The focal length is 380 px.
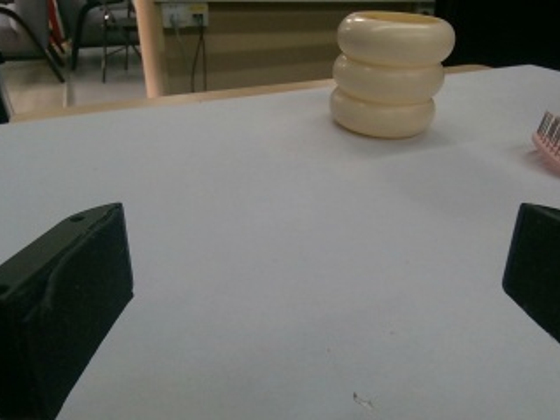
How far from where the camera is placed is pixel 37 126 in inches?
14.50

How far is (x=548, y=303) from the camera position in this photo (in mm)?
84

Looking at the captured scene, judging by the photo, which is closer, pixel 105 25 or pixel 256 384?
pixel 256 384

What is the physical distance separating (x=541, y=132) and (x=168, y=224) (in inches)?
12.92

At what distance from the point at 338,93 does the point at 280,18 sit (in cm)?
141.3

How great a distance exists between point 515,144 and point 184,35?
1.392 metres

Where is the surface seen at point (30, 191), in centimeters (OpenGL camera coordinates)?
(-17.8, 1.3, -26.7)

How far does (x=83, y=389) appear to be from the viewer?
0.147m

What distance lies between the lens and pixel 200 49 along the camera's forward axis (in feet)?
4.986

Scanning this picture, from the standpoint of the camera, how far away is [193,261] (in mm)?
212

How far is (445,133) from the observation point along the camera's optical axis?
38.4 centimetres

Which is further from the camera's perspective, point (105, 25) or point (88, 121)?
point (105, 25)

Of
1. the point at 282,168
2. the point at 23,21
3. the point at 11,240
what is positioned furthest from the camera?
the point at 23,21

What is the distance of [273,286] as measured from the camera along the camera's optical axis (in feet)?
0.650

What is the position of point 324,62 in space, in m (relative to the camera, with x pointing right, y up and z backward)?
(0.211, 0.700, -1.796)

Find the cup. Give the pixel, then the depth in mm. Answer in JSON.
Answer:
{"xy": [391, 74], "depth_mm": 327}

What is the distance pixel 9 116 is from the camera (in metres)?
1.289

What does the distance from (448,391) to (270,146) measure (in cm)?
24.3
